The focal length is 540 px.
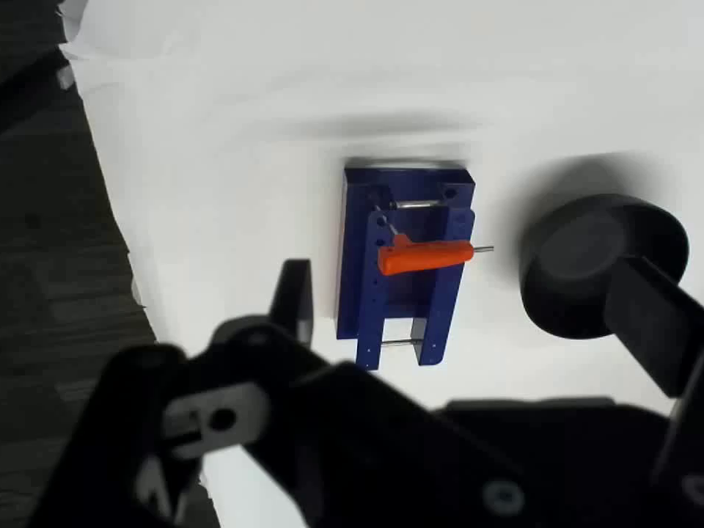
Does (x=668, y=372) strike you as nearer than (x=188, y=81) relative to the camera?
Yes

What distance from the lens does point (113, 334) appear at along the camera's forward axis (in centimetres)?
166.4

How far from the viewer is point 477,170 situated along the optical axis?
538mm

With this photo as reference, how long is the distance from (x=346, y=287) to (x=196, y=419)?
467 millimetres

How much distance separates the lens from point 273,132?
1.629 ft

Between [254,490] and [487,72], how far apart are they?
655 millimetres

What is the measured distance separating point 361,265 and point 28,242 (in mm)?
1261

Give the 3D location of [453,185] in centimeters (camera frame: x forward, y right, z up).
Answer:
(50.1, 9.6, 7.4)

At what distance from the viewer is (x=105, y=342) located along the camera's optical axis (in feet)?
5.51

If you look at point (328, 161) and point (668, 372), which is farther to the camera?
point (328, 161)

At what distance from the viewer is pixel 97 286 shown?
156.6cm

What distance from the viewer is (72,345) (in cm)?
167.6

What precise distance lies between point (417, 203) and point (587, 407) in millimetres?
438

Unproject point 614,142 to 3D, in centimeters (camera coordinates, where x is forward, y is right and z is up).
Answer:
(53.6, 26.7, 12.4)

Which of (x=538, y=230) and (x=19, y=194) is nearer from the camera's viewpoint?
(x=538, y=230)

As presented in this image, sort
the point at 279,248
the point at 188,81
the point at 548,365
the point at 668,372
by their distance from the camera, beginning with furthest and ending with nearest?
1. the point at 548,365
2. the point at 279,248
3. the point at 188,81
4. the point at 668,372

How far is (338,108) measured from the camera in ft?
1.59

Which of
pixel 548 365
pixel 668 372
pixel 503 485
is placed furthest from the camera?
pixel 548 365

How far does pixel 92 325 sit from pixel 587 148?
1523mm

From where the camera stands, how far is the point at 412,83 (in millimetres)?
478

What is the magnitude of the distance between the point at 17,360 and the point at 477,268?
5.263 ft

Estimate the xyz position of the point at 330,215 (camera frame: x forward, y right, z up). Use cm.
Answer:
(55.6, -2.2, 5.0)

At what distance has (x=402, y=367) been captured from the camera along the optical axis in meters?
0.69
